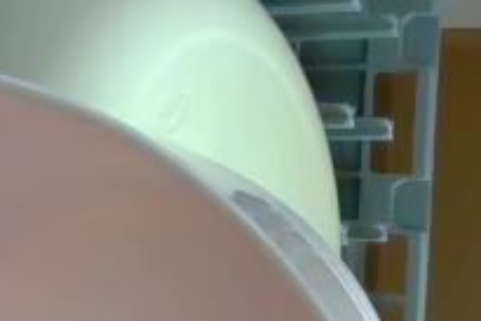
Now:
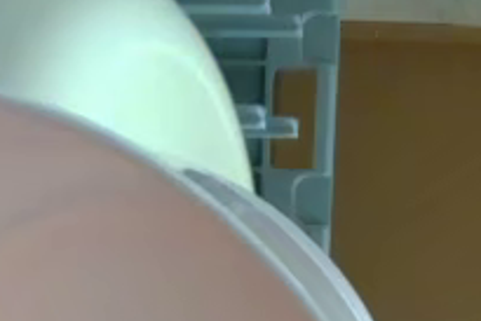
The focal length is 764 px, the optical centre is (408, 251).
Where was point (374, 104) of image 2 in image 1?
out of view
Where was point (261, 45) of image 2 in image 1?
[362, 47]
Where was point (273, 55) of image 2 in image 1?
[373, 57]
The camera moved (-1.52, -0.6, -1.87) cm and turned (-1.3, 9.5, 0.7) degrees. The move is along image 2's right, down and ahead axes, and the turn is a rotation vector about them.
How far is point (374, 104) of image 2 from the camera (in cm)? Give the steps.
Same point in image 1: out of view, so can't triangulate
Depth by eye ~ 68.8 cm
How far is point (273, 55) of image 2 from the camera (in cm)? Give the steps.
Same point in image 1: (373, 57)
Lens distortion: small
Without the rotation = (373, 57) rotated by (1.3, -9.5, -0.7) degrees = (241, 35)
Disparity in x = 241 - 273 = -32 px
Pixels from centre = 241 - 408 = -167 px
Depth = (focal length * move right - pixels from centre * move ahead) / disparity = (764 * (-1.52) - (-167) * (-1.87)) / (-32) = (-1161.28 - 312.29) / (-32) = -1473.57 / (-32) = 46.0 cm
